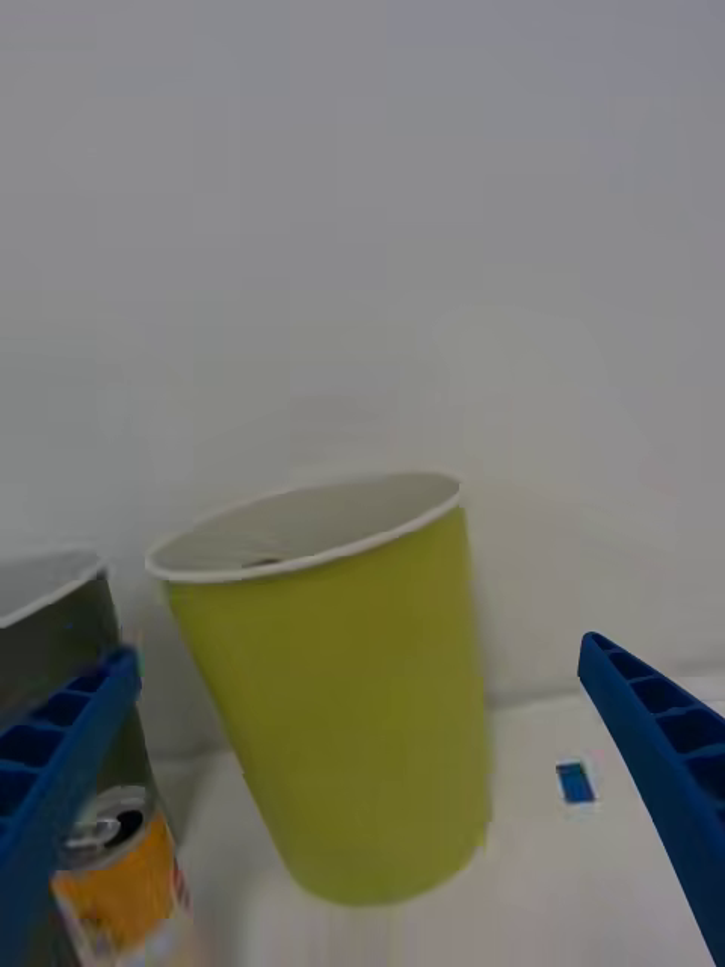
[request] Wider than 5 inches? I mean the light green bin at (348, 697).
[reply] yes
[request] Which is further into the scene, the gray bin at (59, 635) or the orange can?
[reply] the gray bin
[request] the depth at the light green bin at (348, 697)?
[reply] 12.2 inches
